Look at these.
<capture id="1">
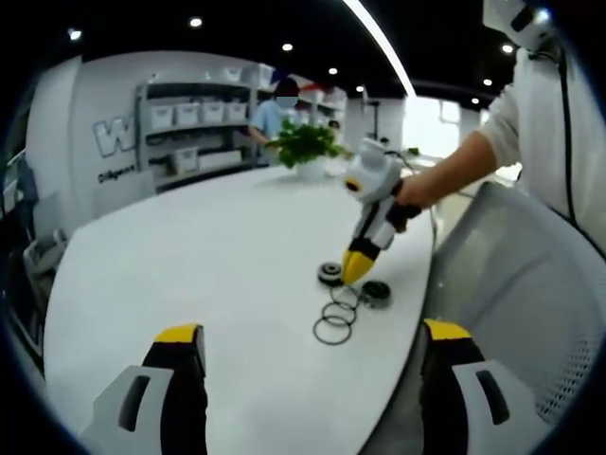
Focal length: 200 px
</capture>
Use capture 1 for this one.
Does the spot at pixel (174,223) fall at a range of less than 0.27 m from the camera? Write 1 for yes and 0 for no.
0
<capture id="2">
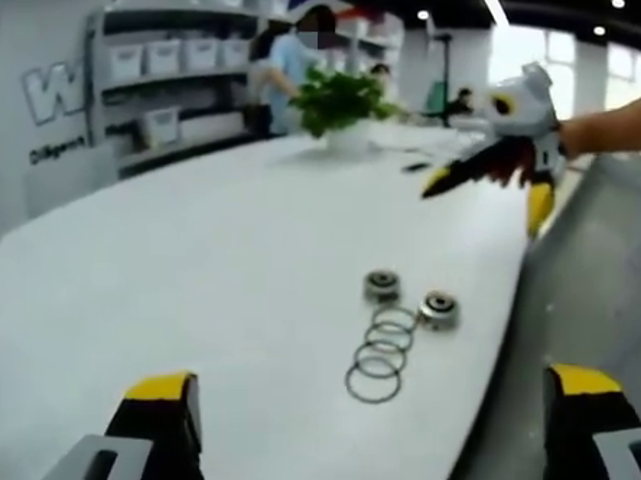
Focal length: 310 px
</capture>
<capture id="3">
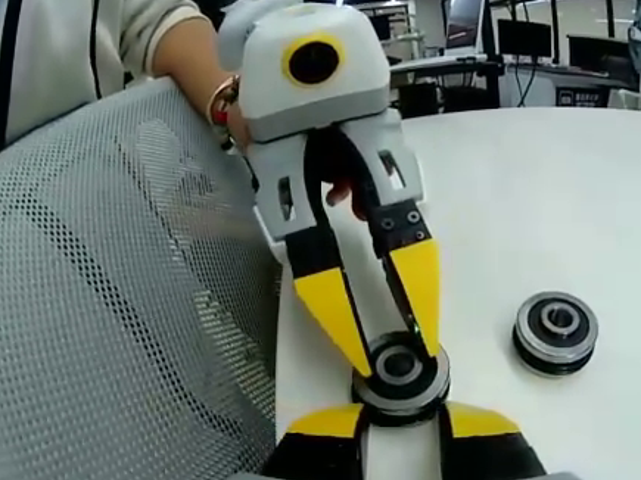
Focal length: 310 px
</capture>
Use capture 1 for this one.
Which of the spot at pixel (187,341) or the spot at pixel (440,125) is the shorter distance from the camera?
The spot at pixel (187,341)
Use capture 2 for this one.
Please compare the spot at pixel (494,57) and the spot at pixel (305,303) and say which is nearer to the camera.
The spot at pixel (305,303)
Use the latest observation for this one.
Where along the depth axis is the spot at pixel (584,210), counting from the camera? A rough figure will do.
Approximately 0.19 m
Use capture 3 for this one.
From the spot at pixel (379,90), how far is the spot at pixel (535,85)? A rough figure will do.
Approximately 2.12 m
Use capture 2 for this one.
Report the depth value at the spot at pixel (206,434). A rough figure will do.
Approximately 0.18 m
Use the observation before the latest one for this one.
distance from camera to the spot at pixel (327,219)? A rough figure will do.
Approximately 0.52 m
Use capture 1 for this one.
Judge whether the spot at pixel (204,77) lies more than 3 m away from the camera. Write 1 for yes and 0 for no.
0
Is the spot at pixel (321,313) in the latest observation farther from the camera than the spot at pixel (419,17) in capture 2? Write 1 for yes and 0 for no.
0
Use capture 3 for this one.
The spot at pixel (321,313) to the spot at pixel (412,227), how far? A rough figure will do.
Approximately 0.05 m
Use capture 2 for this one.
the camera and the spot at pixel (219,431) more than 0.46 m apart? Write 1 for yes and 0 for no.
0
